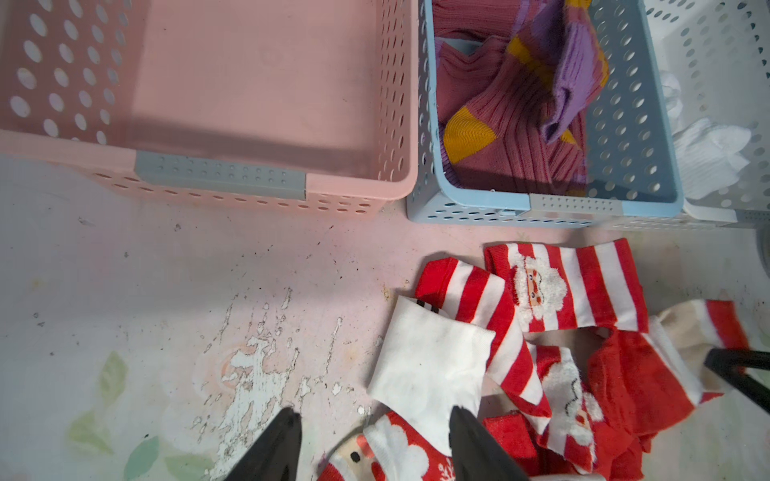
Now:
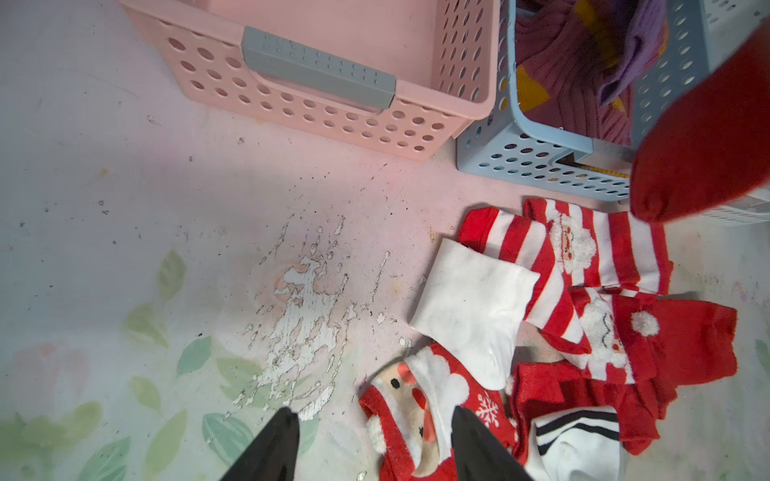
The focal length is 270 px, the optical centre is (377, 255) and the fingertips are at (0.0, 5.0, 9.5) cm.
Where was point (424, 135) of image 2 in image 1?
[355, 210]
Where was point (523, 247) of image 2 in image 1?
[481, 300]
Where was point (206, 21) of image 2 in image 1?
[94, 154]
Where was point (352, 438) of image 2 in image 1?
out of view
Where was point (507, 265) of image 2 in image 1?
[461, 325]
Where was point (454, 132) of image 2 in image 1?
[383, 205]
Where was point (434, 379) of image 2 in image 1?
[393, 451]
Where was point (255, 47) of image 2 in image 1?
[148, 170]
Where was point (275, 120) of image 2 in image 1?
[209, 204]
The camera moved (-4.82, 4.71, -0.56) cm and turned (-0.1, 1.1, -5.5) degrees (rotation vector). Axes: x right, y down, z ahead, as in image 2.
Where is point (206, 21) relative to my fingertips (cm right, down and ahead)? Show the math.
In image 1: (94, 154)
Lens distortion: small
Without the rotation = (94, 154) rotated by (0.1, -1.1, 5.5) degrees = (94, 124)
Parallax in x = 94 - 206 = -112 px
Pixels from centre = 94 - 377 = -283 px
Depth = (focal length × move right - pixels from centre × move ahead) / parallax = (270 × (-4.82) - (-283) × (-0.56)) / (-112) = (-1301.4 - 158.48) / (-112) = -1459.88 / (-112) = 13.0 cm
Right of the camera ≈ -8.2 cm
Down from the camera ≈ -10.6 cm
From the fingertips = (right, down, depth) - fingertips = (-8.2, -10.6, 13.0) - (0.0, 5.0, 9.5) = (-8.2, -15.6, 3.5) cm
Between the fingers? no
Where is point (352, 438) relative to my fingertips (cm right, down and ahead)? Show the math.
In image 1: out of view, so can't triangulate
Depth ≈ 19.9 cm
Right of the camera ≈ -1.8 cm
Down from the camera ≈ 12.5 cm
From the fingertips = (right, down, depth) - fingertips = (-1.8, 12.5, 19.9) - (0.0, 5.0, 9.5) = (-1.8, 7.5, 10.4) cm
Between the fingers? no
